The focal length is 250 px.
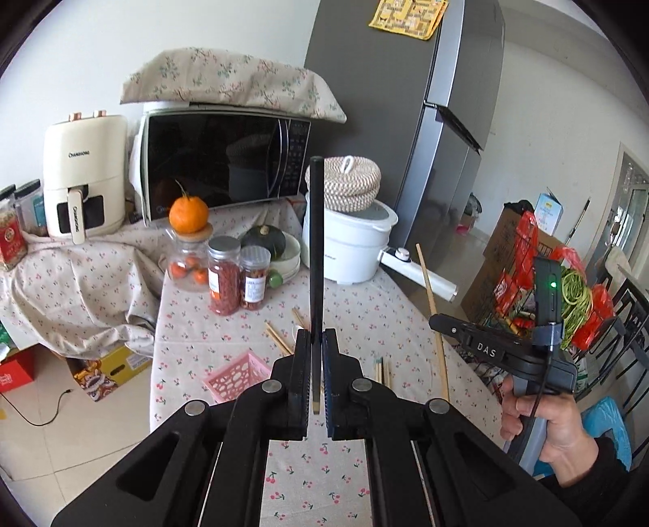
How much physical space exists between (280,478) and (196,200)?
0.490m

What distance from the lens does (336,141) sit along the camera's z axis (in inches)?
31.29

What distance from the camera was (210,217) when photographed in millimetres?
618

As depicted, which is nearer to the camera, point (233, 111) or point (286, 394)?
point (286, 394)

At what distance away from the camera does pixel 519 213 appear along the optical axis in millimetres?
842

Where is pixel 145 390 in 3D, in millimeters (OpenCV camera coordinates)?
(-507, 345, 548)

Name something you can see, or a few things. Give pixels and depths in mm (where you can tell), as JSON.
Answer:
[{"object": "black chopstick", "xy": [315, 243]}, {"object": "air fryer", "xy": [83, 174]}, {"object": "microwave", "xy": [223, 158], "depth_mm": 526}, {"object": "fridge", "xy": [406, 122], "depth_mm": 603}, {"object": "white pot", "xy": [353, 243], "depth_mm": 552}, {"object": "green squash", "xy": [266, 241]}]

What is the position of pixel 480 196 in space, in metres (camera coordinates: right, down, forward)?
(1.943, -0.922, 2.401)

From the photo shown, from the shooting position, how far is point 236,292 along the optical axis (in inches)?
18.12

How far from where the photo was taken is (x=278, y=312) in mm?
507

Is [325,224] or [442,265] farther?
[442,265]

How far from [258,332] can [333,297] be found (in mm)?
207

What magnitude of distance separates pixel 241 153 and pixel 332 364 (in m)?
0.604

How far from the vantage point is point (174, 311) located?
43.8 centimetres

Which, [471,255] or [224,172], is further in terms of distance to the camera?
[471,255]

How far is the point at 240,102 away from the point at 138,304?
54.9 centimetres

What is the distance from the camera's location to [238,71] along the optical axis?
38.7 cm

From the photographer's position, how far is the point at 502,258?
93.2 cm
